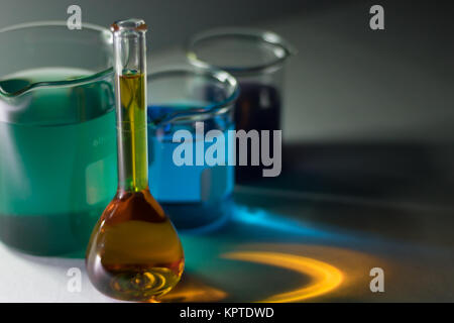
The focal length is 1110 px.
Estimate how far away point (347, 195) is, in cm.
65.5
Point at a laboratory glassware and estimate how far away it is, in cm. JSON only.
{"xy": [132, 211], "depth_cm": 53.9}
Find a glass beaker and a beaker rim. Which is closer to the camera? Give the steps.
Glass beaker: at (191, 116), depth ≈ 58.3 cm
Beaker rim: at (240, 35), depth ≈ 70.4 cm
Comparison: 58.3 < 70.4
Closer: glass beaker
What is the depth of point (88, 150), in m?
0.56
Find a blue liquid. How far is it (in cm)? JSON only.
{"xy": [185, 179], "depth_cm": 59.2}
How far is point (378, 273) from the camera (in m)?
0.57
